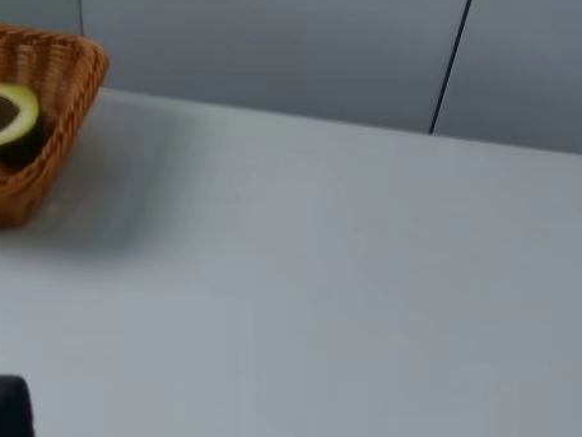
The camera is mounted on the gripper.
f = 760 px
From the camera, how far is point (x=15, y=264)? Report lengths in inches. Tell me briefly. The z-distance from the camera to point (x=15, y=264) is 22.4in.
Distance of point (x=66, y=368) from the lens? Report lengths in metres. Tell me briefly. From where the picture was taken, point (x=66, y=368) is about 0.513m away.
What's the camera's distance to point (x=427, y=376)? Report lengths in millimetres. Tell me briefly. The depth of point (x=427, y=376) is 539mm.
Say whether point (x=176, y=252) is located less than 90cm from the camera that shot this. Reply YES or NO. YES
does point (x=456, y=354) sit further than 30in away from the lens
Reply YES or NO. NO
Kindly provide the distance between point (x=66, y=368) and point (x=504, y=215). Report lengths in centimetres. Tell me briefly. The distance separating point (x=66, y=368) and point (x=504, y=215) is roughly 38.1cm.
